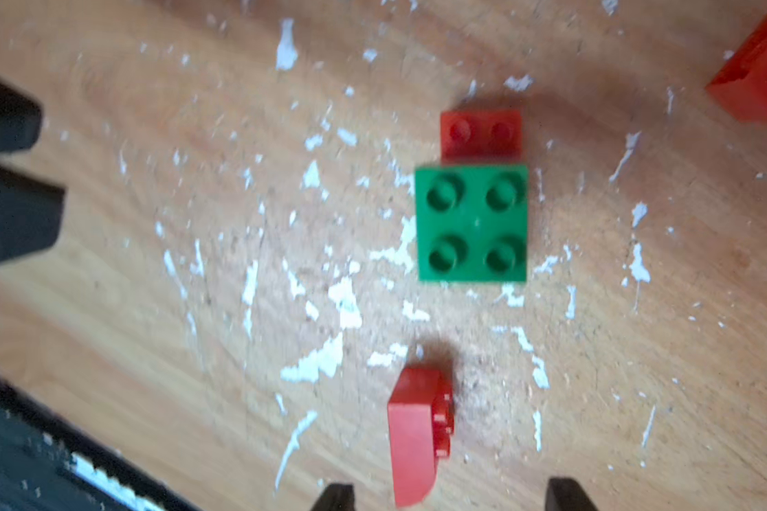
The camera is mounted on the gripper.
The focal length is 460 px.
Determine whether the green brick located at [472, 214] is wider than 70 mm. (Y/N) N.
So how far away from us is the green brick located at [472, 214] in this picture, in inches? 5.0 in.
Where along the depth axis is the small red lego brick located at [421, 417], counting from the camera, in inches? 7.7 in.
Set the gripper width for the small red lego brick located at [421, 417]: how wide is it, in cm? 2.7 cm.
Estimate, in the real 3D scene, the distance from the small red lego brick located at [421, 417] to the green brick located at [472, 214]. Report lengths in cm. 10.3 cm.
